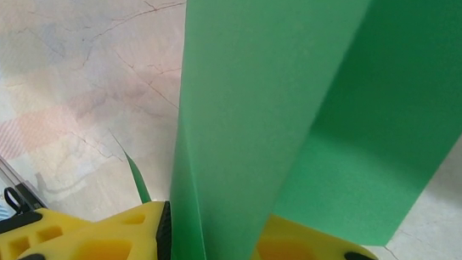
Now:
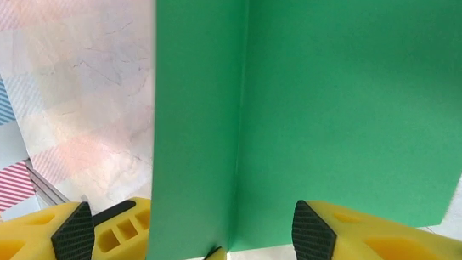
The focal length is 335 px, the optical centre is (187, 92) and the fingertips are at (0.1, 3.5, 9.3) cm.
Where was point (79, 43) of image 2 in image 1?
[22, 6]
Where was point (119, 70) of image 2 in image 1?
[62, 39]
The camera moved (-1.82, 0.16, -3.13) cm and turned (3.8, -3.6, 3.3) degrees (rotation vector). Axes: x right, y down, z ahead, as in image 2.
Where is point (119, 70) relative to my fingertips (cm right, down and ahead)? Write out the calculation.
In image 1: (62, 39)
Lens distortion: small
Without the rotation = (62, 39) rotated by (-3.8, 3.6, -3.3) degrees = (84, 69)
Parallax in x = 84 − 119 = -35 px
Pixels from centre = 84 − 187 = -103 px
Depth = (focal length × move right − pixels from centre × move ahead) ÷ parallax = (335 × (-1.82) − (-103) × (-3.13)) ÷ (-35) = (-609.7 − 322.39) ÷ (-35) = -932.09 ÷ (-35) = 26.6 cm
Right of the camera = (x − centre x) × depth ÷ focal length = (119 − 187) × 26.6 ÷ 335 = -5.4 cm
Down from the camera = (y − centre y) × depth ÷ focal length = (70 − 92) × 26.6 ÷ 335 = -1.7 cm
Offset = (right, down, depth) − fingertips = (-5.4, -1.7, 26.6) − (0.1, 3.5, 9.3) = (-5.5, -5.2, 17.3) cm
Between the fingers? no
